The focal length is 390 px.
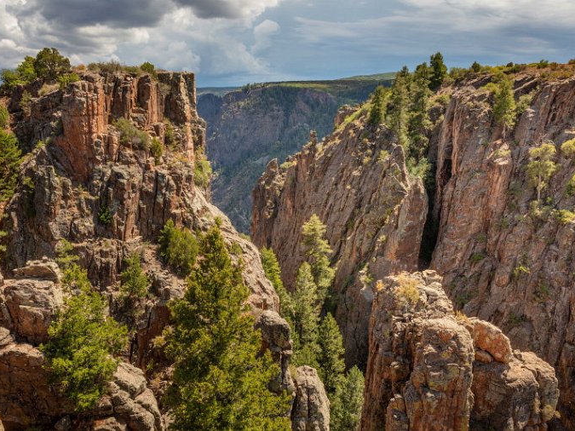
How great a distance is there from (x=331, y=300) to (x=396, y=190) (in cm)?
1973

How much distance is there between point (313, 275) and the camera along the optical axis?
64852mm

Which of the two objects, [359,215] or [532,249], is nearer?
[532,249]

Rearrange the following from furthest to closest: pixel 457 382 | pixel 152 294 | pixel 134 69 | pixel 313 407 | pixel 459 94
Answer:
pixel 459 94, pixel 134 69, pixel 152 294, pixel 313 407, pixel 457 382

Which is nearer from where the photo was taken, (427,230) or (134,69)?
(134,69)

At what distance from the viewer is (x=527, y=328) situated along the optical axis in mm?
44004

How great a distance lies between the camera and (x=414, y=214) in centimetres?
5476

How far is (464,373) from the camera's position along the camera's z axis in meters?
20.6

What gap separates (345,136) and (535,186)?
3823 cm

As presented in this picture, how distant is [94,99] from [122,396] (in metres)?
28.0

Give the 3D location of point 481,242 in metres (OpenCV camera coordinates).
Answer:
(25.25, 3.50, 51.48)

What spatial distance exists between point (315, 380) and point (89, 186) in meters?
26.7

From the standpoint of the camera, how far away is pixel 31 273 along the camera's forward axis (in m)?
21.5

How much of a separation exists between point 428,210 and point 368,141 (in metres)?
19.1

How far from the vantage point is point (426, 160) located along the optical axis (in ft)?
220

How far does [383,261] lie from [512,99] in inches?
1134

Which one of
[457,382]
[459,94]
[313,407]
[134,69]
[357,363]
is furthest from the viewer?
[459,94]

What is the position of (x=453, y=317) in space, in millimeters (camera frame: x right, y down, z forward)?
(10199, 6258, 24281)

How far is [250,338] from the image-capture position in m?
23.4

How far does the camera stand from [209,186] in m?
55.8

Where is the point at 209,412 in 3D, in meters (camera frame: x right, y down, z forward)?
(-3.93, 9.88, 19.53)

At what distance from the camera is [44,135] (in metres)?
37.7

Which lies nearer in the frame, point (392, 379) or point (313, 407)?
point (392, 379)
